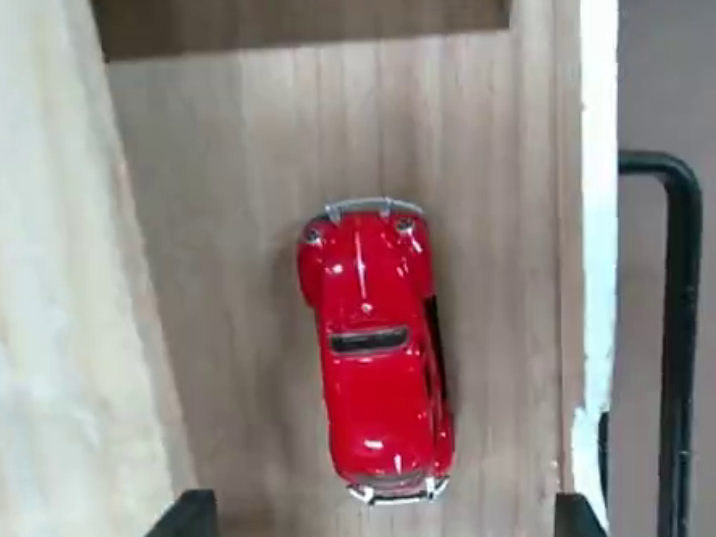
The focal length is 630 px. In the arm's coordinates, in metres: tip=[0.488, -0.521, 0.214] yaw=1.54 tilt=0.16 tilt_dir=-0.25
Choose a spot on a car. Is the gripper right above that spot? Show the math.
Car: pixel (374, 373)
Spot straight below the gripper: (405, 408)
Offset right in the image ~ -0.010 m
Offset up in the image ~ 0.013 m
Image right, in the arm's axes = (cos(yaw), sin(yaw)) = (cos(1.54), sin(1.54)) = (0.031, 1.000)
Image up, in the arm's axes = (-sin(yaw), cos(yaw)) = (-1.000, 0.031)
Move = offset right * image right + offset up * image up = -0.010 * (0.031, 1.000) + 0.013 * (-1.000, 0.031) = (-0.013, -0.010) m
Target = tip + move = (0.488, -0.521) + (-0.013, -0.010) = (0.475, -0.531) m
Length of the move = sqrt((-0.013)**2 + (-0.010)**2) = 0.016 m
Lined up (within 0.02 m)? 0.016 < 0.02, so yes
